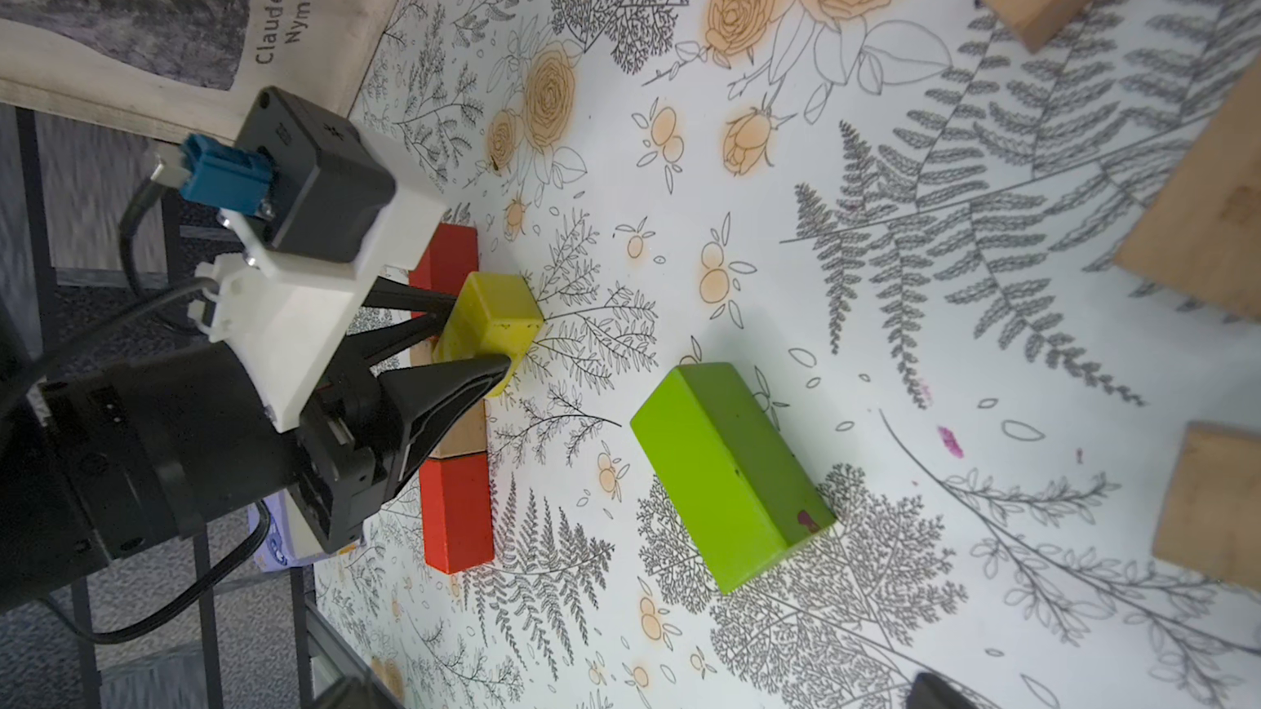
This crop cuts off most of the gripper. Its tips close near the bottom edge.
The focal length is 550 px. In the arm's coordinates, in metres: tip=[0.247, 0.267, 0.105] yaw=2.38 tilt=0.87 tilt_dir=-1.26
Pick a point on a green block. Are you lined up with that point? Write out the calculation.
Green block: at (729, 475)
Where the gripper would land if lowered vertically: (871, 556)
Offset right in the image ≈ -0.029 m
Offset up in the image ≈ 0.022 m
Image right, in the arm's axes = (cos(yaw), sin(yaw)) = (cos(2.38), sin(2.38)) = (-0.724, 0.690)
Image up, in the arm's axes = (-sin(yaw), cos(yaw)) = (-0.690, -0.724)
Move = offset right · image right + offset up · image up = -0.029 · (-0.724, 0.690) + 0.022 · (-0.690, -0.724) = (0.006, -0.036) m
Target = tip + move = (0.247, 0.267) + (0.006, -0.036) = (0.253, 0.231) m
Length of the move = √(0.006² + (-0.036)²) = 0.036 m
Lined up (within 0.02 m)? 0.036 ≥ 0.02, so no
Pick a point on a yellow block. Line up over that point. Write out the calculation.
Yellow block: at (492, 313)
Where the gripper would land if lowered vertically: (871, 556)
Offset right in the image ≈ -0.168 m
Offset up in the image ≈ 0.069 m
Image right, in the arm's axes = (cos(yaw), sin(yaw)) = (cos(2.38), sin(2.38)) = (-0.724, 0.690)
Image up, in the arm's axes = (-sin(yaw), cos(yaw)) = (-0.690, -0.724)
Move = offset right · image right + offset up · image up = -0.168 · (-0.724, 0.690) + 0.069 · (-0.690, -0.724) = (0.074, -0.166) m
Target = tip + move = (0.247, 0.267) + (0.074, -0.166) = (0.321, 0.101) m
Length of the move = √(0.074² + (-0.166)²) = 0.182 m
Lined up to begin with (within 0.02 m)? 0.182 ≥ 0.02, so no
